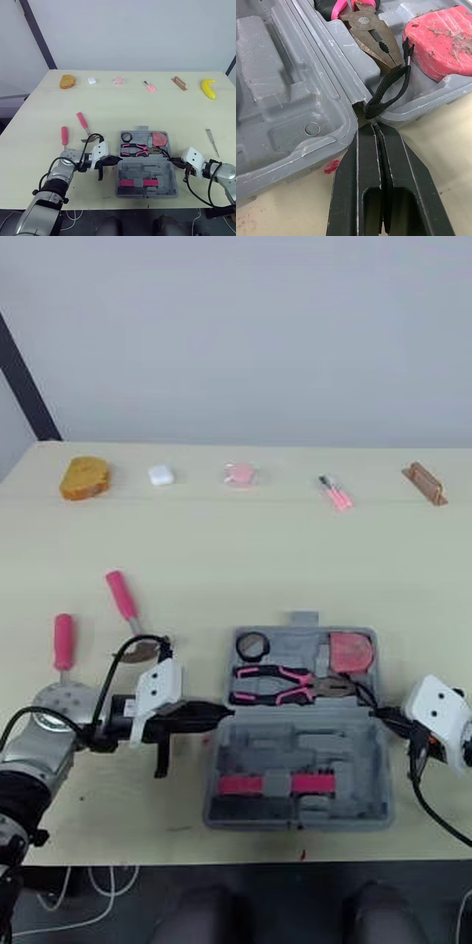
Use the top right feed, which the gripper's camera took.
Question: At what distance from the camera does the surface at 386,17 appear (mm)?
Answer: Approximately 142 mm

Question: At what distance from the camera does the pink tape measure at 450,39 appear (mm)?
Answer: Approximately 123 mm

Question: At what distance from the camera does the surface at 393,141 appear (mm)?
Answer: Approximately 79 mm

